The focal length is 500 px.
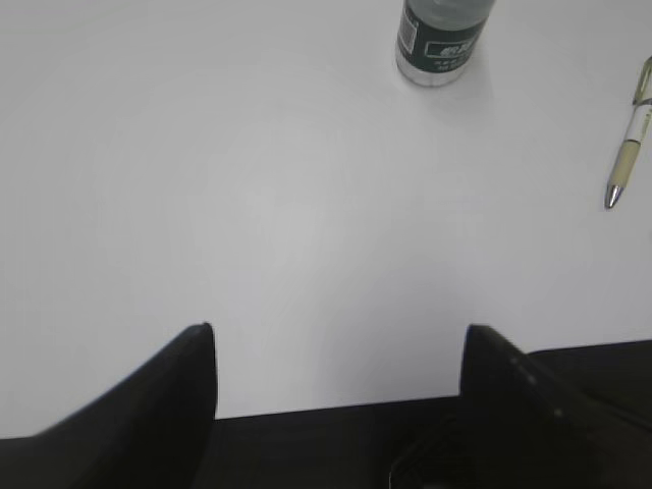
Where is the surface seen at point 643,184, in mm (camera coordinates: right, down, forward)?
(232, -30, 370)

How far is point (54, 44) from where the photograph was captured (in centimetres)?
42.4

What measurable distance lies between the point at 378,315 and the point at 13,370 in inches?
10.42

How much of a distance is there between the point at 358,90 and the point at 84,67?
0.746 ft

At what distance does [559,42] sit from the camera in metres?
0.40

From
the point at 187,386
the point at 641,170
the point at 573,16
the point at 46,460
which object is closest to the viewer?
the point at 46,460

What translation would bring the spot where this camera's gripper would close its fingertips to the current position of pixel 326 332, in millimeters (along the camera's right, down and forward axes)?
(-3, 41, 237)

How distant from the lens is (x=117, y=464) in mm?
70

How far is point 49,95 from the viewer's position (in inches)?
16.28

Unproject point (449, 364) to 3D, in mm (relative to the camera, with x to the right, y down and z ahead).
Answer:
(85, 95, 347)

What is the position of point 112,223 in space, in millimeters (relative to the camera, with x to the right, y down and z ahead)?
(-163, -2, 385)

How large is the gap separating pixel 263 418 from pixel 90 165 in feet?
0.77

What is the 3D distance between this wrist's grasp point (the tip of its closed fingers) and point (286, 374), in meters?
0.24

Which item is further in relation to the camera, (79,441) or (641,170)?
(641,170)

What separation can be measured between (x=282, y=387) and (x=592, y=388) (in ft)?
0.69

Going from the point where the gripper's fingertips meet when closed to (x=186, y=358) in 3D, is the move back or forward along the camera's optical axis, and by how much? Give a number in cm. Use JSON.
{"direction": "back", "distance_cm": 2.1}

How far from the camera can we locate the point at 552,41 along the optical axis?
40.1 cm

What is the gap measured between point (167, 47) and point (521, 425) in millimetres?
413

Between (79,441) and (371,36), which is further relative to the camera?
(371,36)

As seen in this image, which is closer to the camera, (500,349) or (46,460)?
(46,460)

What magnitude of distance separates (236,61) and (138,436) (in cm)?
37.6

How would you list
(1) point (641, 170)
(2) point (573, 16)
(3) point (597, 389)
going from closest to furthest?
(3) point (597, 389) → (1) point (641, 170) → (2) point (573, 16)

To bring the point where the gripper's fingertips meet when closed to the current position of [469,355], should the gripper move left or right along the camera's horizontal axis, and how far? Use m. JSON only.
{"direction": "right", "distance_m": 0.029}

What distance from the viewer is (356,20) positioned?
1.361ft

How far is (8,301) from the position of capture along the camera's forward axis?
375 millimetres

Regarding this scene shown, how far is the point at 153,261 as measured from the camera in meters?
0.38

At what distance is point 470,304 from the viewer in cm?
35.6
